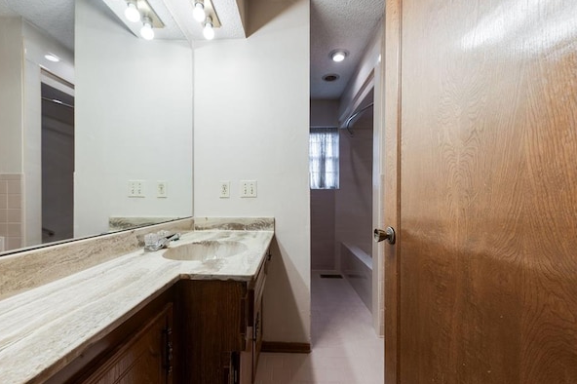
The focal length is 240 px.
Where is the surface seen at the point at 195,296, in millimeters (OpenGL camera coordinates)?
(-313, -352, -770)

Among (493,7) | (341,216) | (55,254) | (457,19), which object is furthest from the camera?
(341,216)

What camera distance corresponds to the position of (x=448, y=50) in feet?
2.12

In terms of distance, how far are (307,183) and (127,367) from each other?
4.45 ft

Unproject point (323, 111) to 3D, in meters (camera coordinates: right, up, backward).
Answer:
(0.50, 1.17, -3.49)

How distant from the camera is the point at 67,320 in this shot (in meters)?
0.48

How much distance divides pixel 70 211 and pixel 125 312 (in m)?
0.56

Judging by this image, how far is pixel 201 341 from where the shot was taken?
30.0 inches

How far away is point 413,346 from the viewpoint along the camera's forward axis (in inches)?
29.9

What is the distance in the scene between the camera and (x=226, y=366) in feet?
2.50

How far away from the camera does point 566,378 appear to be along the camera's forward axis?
380mm

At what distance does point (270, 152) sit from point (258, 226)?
21.1 inches

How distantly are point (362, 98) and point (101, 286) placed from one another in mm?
2622

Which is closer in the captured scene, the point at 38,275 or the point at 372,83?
the point at 38,275

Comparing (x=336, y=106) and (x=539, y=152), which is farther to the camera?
(x=336, y=106)

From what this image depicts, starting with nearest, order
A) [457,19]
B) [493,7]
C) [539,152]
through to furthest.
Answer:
1. [539,152]
2. [493,7]
3. [457,19]

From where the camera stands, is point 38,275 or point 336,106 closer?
point 38,275

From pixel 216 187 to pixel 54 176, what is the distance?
96 centimetres

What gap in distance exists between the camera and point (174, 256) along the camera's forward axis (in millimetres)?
1142

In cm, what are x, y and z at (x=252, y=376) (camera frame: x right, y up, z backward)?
(-20, -104, -129)

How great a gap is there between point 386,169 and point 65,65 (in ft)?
4.15

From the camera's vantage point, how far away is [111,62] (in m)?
1.11

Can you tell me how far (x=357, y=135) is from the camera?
11.4 feet
